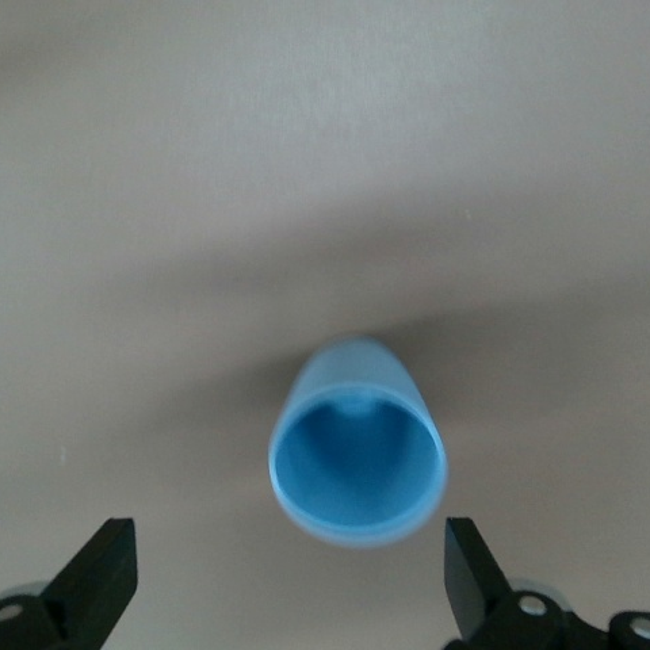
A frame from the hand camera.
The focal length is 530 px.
Input: How much more forward travel do the fingers need to be level with the blue cup?
Output: Around 140 millimetres
Input: How much lateral travel brings the tool tip in line with the blue cup?
Output: 29 millimetres right
